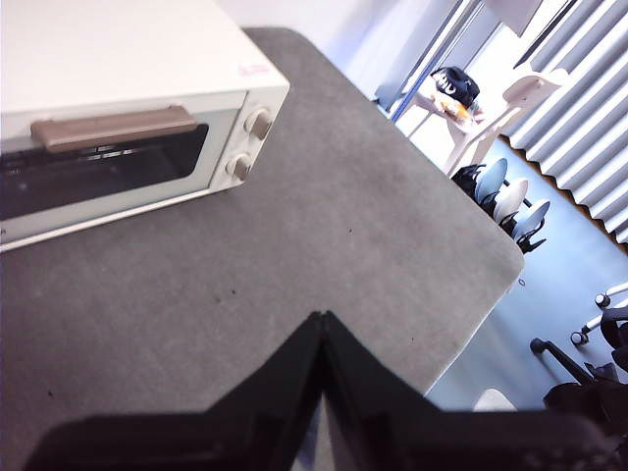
* **camera distance pixel <362, 44> minus pixel <295, 192>:** 68.0 cm.
* **camera distance pixel <319, 18> minus pixel <455, 210>:** 24.6 cm.
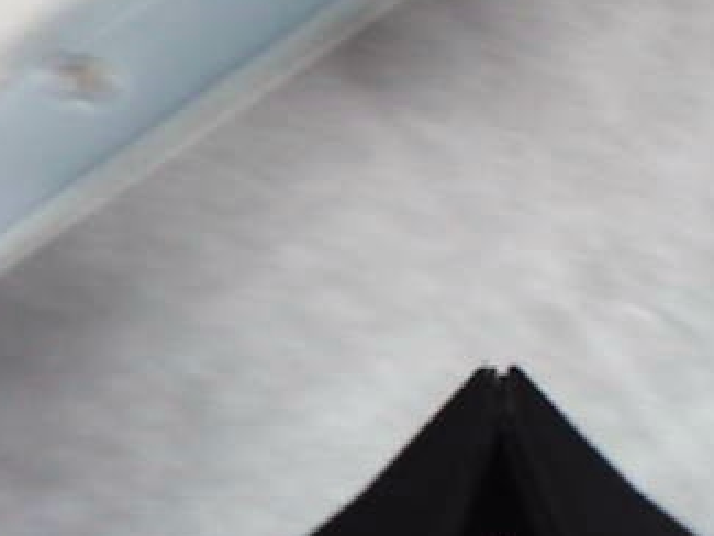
* **camera distance pixel <653, 161> minus pixel <473, 442>:** 8.5 cm.
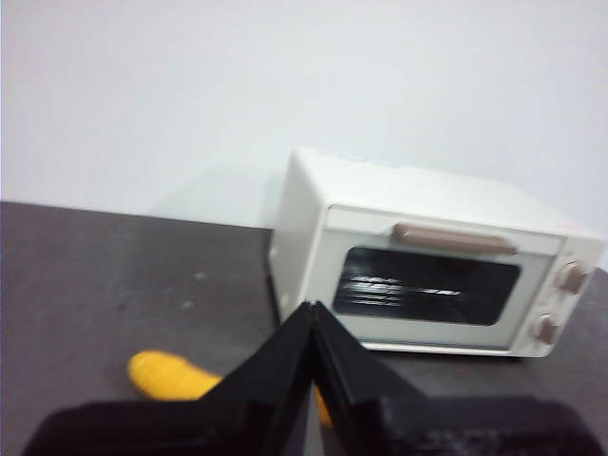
* **camera distance pixel <491, 98> minus pixel <435, 256>:** 34.7 cm.
